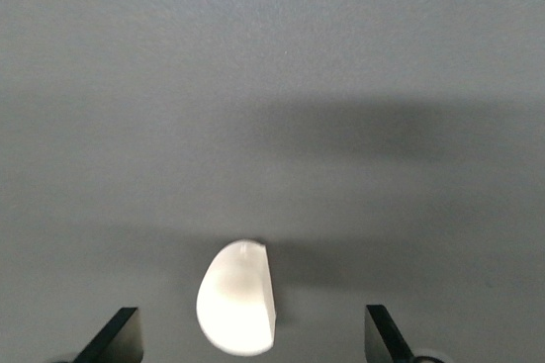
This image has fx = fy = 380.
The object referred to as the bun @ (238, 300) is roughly 2.7 inches long.
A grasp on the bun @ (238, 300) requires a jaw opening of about 1.9 inches.
